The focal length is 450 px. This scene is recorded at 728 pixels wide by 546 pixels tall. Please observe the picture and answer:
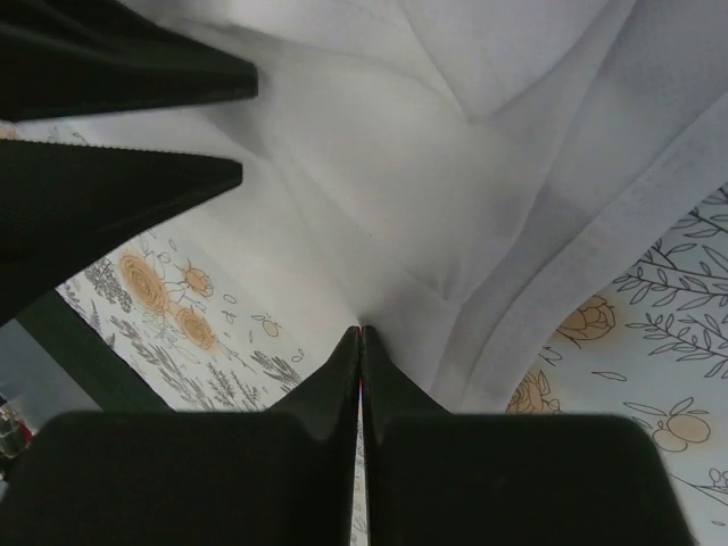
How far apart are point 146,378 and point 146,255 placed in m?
0.132

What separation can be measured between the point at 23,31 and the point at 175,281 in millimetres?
161

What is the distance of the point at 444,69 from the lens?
0.354 feet

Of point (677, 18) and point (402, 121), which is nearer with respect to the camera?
point (677, 18)

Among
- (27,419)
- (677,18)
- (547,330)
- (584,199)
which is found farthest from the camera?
(27,419)

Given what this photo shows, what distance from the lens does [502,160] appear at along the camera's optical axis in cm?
11.3

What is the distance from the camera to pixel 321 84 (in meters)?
0.130

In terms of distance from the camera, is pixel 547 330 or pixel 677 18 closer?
pixel 677 18

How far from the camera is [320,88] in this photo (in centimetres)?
13.1

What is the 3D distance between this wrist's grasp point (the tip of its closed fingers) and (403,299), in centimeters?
1.9

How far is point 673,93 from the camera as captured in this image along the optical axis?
0.090 meters

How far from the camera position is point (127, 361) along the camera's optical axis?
0.330 meters

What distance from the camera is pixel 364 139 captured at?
0.429 ft

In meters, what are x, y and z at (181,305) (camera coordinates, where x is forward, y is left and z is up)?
(0.243, 0.100, -0.015)

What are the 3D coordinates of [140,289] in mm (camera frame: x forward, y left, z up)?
(261, 132, -7)

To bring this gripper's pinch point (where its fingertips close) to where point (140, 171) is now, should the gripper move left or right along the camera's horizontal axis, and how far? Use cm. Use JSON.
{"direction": "left", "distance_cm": 6.0}

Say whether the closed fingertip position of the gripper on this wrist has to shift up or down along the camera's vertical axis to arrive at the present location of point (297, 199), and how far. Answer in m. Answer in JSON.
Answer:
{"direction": "up", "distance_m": 0.047}

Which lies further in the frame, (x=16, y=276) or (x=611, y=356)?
(x=611, y=356)

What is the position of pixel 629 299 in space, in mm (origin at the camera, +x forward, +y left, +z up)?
(115, -69, -6)

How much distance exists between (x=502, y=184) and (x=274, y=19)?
78 mm

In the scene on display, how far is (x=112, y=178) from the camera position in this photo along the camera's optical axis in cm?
11.6

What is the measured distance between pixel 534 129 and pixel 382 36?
0.044 m

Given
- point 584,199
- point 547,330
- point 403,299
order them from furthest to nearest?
point 403,299 → point 547,330 → point 584,199

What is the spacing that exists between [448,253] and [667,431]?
0.081 metres

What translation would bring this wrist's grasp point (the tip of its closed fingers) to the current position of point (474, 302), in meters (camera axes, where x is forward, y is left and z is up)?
(-0.010, -0.036, 0.012)

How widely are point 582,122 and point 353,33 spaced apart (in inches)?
2.43

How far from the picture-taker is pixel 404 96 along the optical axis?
0.389ft
